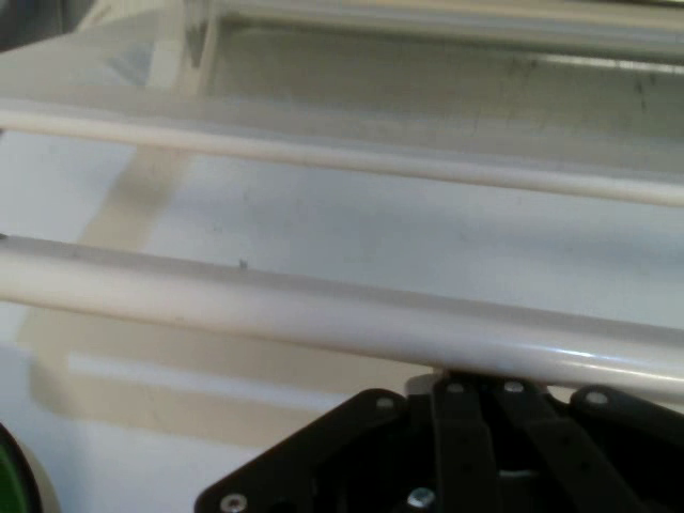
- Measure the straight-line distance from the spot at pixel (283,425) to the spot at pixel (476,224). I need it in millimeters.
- About 150 millimeters.
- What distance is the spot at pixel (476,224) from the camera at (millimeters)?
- Roughly 361 millimeters from the viewpoint.
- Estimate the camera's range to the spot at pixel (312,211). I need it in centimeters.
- Roughly 37.2 centimeters.
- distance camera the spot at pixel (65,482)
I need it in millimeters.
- I'd say 320 millimeters.
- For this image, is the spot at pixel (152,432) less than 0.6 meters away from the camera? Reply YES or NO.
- YES
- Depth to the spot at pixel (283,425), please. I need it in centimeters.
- About 32.4 centimeters.
